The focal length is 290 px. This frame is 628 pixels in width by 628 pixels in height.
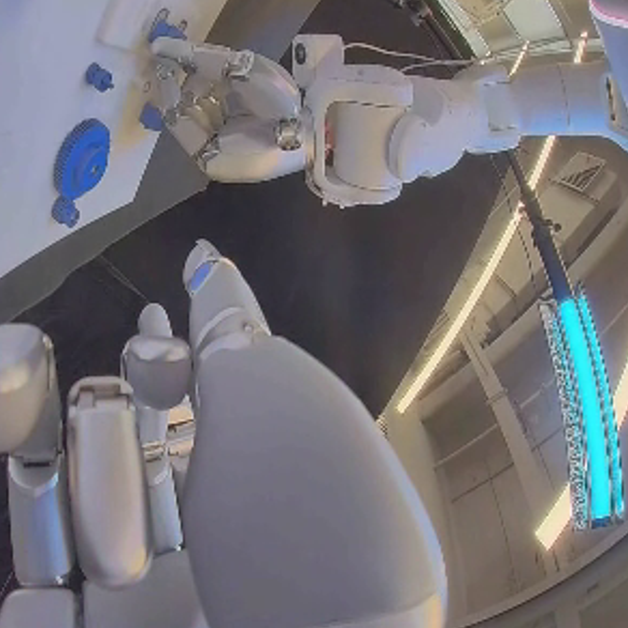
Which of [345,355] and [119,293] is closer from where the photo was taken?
[119,293]

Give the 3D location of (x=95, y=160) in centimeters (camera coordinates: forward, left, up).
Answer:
(18.9, 17.3, 11.4)

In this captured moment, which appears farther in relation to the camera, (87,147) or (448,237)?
(448,237)

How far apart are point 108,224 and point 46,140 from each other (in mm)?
204

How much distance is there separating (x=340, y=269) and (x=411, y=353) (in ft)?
1.576

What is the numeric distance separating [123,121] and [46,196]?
0.101 meters

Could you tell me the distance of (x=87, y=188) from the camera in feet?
0.646

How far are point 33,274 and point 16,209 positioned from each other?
0.090m

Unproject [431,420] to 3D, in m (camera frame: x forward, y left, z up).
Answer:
(3.151, -1.362, -0.903)

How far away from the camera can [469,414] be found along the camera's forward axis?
2831 mm

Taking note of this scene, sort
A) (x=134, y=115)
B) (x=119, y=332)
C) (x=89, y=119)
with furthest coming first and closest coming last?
(x=119, y=332) → (x=134, y=115) → (x=89, y=119)

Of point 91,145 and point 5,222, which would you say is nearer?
point 5,222

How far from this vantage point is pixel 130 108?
225mm

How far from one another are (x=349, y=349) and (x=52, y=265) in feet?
3.797

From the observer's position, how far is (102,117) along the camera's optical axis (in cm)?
19.0

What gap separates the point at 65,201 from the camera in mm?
187

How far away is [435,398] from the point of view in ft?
10.341

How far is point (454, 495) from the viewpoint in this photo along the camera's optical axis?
106.74 inches

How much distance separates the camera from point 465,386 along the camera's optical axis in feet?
9.946

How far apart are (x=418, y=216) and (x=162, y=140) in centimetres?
113.5

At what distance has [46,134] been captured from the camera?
135 mm

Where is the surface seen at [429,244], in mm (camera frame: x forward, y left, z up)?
(1298, -523, 257)

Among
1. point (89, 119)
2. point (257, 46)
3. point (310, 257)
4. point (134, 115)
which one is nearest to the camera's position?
point (89, 119)
